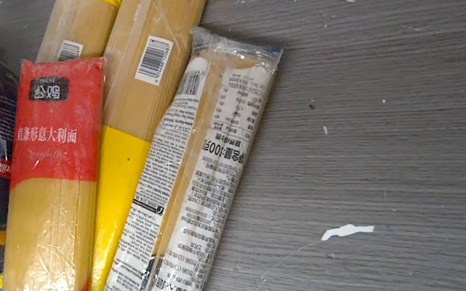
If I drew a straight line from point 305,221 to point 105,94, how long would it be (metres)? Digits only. 0.199
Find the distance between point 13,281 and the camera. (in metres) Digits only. 0.283
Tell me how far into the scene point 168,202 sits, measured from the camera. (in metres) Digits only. 0.288
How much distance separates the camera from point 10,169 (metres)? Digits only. 0.301
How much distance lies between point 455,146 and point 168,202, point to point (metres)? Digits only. 0.201
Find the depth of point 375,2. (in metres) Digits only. 0.314
